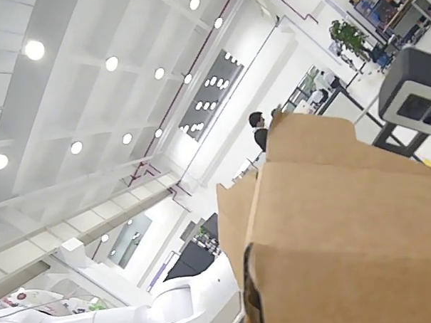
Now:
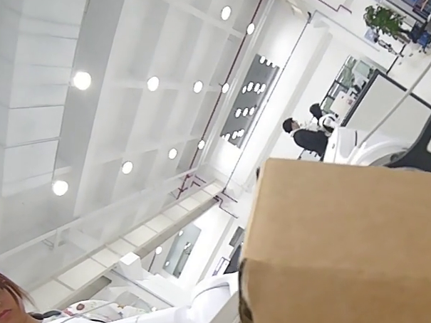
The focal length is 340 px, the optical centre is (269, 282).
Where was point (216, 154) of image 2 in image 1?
[173, 144]
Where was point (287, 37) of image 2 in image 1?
[254, 37]
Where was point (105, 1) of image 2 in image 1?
out of view
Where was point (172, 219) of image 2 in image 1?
[121, 207]
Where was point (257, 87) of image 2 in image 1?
[220, 83]
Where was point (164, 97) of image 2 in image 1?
[123, 79]
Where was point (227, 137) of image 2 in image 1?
[186, 129]
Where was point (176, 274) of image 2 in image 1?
[122, 264]
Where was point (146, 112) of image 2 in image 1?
[101, 92]
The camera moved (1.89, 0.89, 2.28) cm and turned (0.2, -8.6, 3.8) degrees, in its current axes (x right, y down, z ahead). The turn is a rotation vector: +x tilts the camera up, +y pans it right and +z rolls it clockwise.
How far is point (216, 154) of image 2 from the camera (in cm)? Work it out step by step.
Same point in image 1: (173, 144)
Lens distortion: small
With the camera's turn undone = (173, 144) rotated by (-0.2, 8.6, -3.8) degrees = (218, 155)
Disparity in x = 218 − 216 = 2 px, too small to triangulate
Depth by eye ≈ 654.4 cm
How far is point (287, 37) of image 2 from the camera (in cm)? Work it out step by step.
Same point in image 1: (254, 37)
Lens distortion: too large to triangulate
Depth by eye ≈ 585.1 cm
